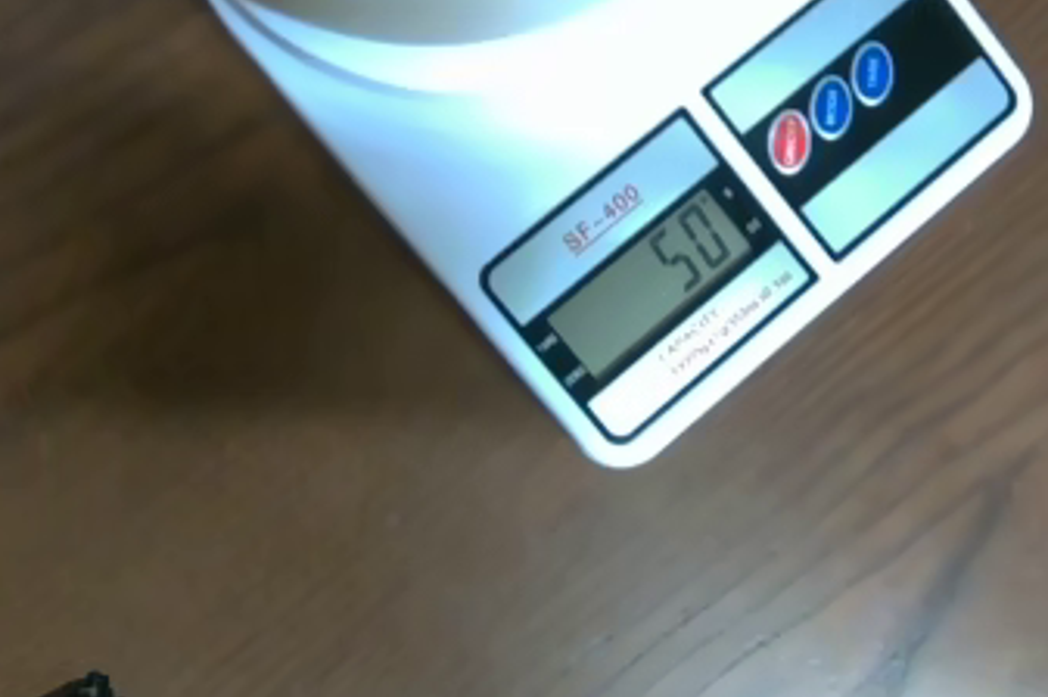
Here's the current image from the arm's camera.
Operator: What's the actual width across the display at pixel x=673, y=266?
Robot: 1.9 cm
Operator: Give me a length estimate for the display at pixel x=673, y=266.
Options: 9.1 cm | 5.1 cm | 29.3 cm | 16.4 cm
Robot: 5.1 cm
